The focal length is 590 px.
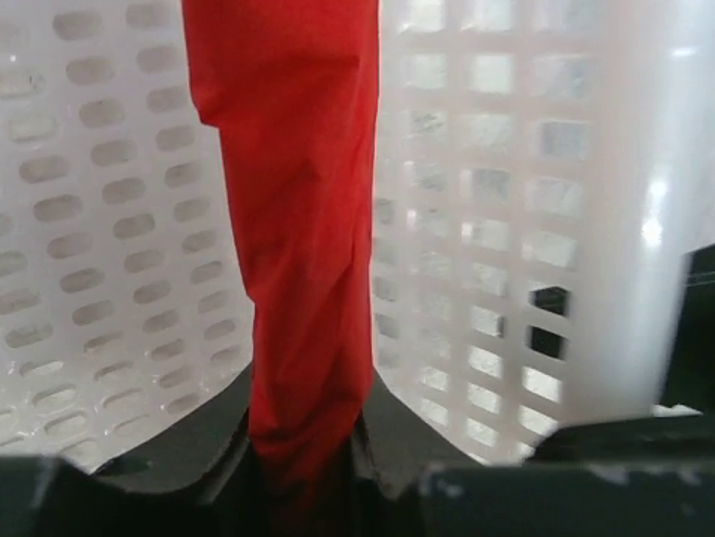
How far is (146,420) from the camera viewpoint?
0.584 feet

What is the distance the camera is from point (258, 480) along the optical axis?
0.085 meters

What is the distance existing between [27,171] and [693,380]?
172 millimetres

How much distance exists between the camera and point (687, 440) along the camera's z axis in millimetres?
102

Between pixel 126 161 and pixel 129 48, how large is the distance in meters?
0.027

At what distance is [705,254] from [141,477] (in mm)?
128

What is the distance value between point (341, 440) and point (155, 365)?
0.099 m

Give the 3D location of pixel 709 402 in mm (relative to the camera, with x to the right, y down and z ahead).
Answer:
(92, 35, 154)

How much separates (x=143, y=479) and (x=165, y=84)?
4.48 inches

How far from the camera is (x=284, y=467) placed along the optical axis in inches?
3.58

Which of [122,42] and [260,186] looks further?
[122,42]

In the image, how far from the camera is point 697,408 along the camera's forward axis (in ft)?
0.513

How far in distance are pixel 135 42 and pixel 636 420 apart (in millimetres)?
138

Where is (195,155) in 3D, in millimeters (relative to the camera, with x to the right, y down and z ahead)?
(-44, -31, 160)

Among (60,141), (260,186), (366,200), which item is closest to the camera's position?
(260,186)

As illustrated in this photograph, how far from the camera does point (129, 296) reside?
0.162 m

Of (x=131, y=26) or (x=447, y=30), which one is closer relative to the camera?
(x=131, y=26)

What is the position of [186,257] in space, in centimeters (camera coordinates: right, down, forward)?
(-4.9, -0.3, 16.8)

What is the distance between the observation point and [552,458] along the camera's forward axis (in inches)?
4.25

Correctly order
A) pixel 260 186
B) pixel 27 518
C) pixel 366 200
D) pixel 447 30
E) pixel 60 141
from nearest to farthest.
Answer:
pixel 27 518 → pixel 260 186 → pixel 366 200 → pixel 60 141 → pixel 447 30

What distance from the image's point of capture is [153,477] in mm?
65

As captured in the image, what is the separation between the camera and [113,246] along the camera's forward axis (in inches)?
6.12

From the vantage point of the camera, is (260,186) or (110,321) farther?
(110,321)
